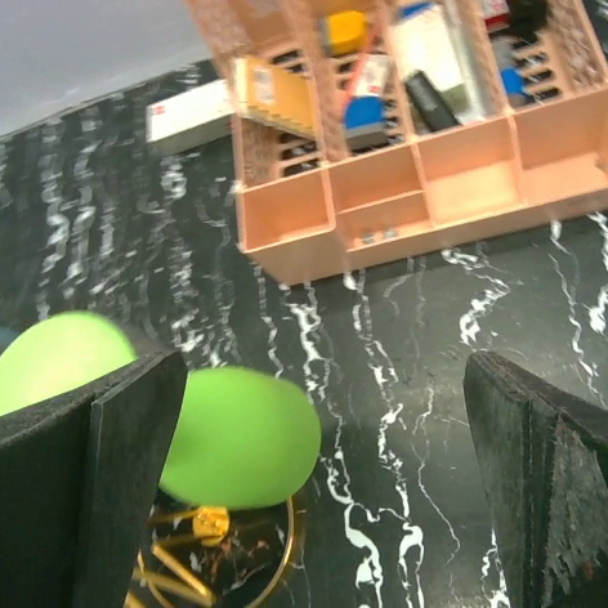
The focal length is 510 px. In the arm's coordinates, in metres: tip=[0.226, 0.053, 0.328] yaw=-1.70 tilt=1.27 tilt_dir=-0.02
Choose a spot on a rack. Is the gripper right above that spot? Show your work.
Rack: at (421, 186)
Going straight down, the gripper lands at: (450, 448)
Gap right in the image: about 0.001 m
Gap up in the image: about 0.215 m
Image right, in the arm's axes = (cos(yaw), sin(yaw)) = (cos(-1.70), sin(-1.70)) = (-0.129, -0.992)
Image up, in the arm's axes = (-sin(yaw), cos(yaw)) = (0.992, -0.129)
Move = gap right * image right + gap up * image up = 0.001 * (-0.129, -0.992) + 0.215 * (0.992, -0.129) = (0.213, -0.029) m
Goal = tip + move = (0.226, 0.053) + (0.213, -0.029) = (0.439, 0.024) m
Length of the move = sqrt(0.213^2 + (-0.029)^2) = 0.215 m
Lined up (within 0.02 m)? 0.215 >= 0.02, so no
